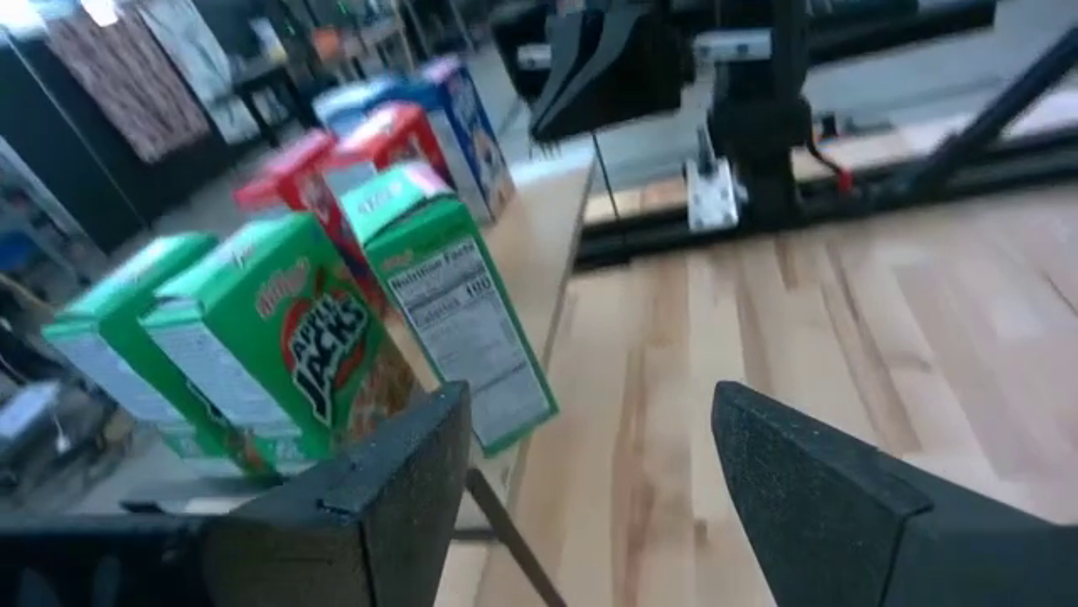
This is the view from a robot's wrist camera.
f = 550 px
Question: To reach where the green box near (x=406, y=216) sits, must the red box near (x=394, y=137) move closer to the camera or farther from the camera?
a. farther
b. closer
Answer: b

Question: Is the green box near (x=406, y=216) less than 2 centimetres wide from edge to edge?
a. Yes
b. No
Answer: b

